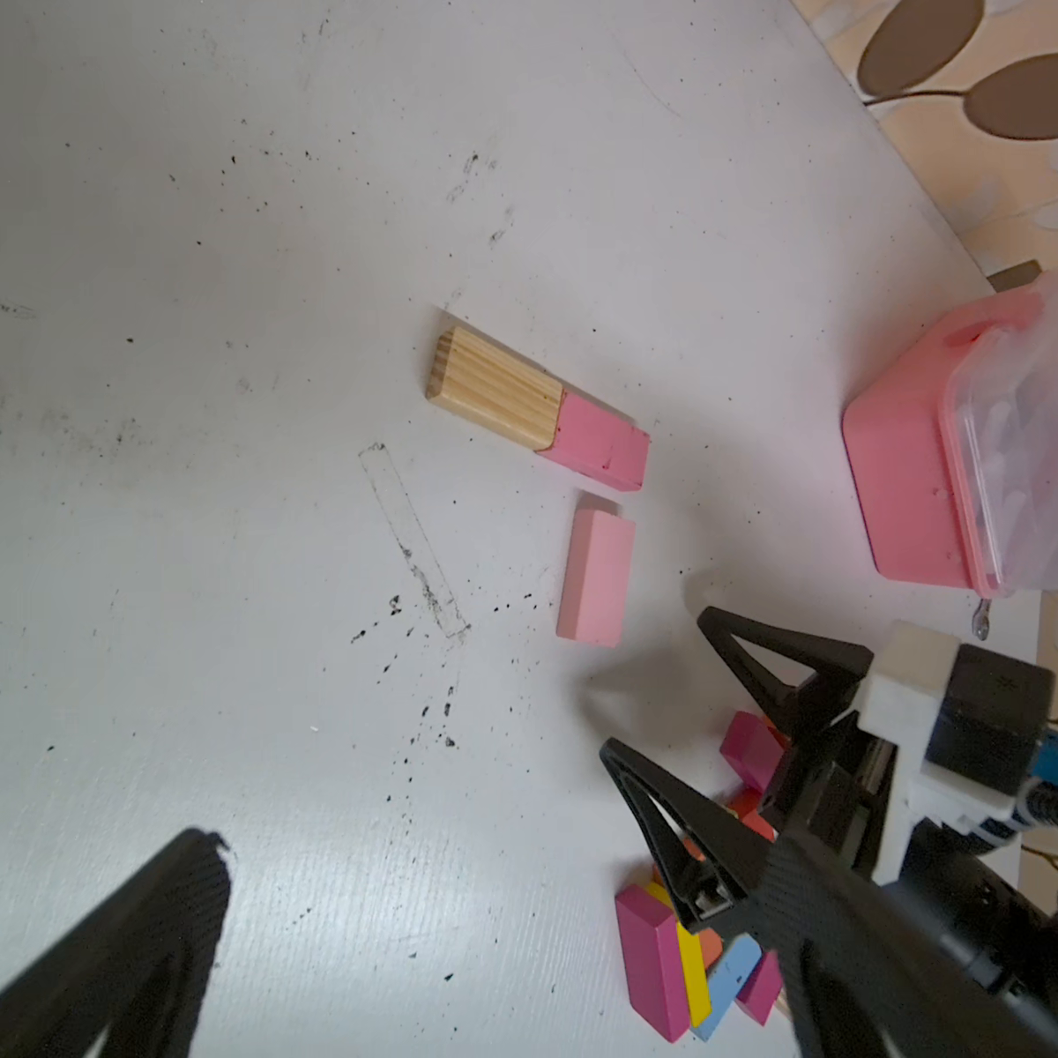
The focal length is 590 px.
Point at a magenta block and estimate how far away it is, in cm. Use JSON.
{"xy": [752, 751], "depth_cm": 35.0}
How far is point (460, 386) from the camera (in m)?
0.24
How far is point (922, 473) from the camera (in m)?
0.40
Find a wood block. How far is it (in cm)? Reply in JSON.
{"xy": [481, 383], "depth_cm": 24.9}
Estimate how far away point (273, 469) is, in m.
0.22
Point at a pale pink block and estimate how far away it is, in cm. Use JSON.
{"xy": [599, 553], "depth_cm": 28.4}
